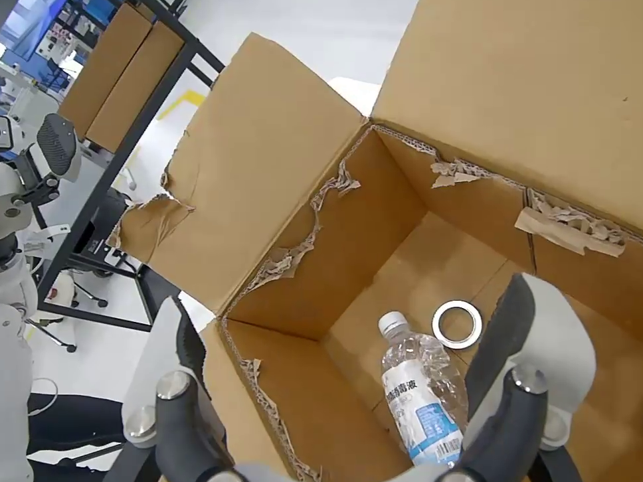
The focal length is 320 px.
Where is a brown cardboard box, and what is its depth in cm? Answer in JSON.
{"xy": [161, 45], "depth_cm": 66.8}
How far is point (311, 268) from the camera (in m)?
0.33
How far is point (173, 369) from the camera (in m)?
0.08
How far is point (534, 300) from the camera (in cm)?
8.4
